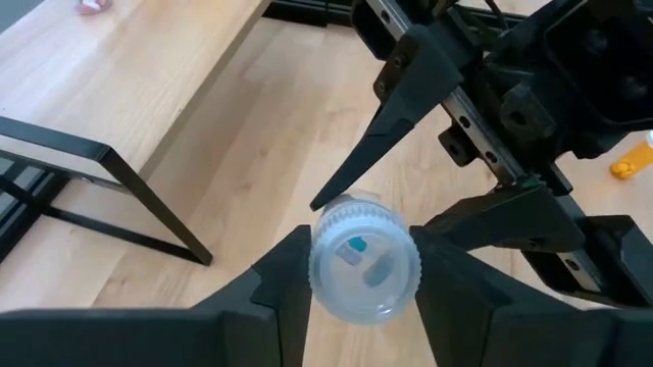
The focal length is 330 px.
Distance of the orange bottle near x=634, y=162 from the gripper fingertips? No need to be exact. 40 centimeters.
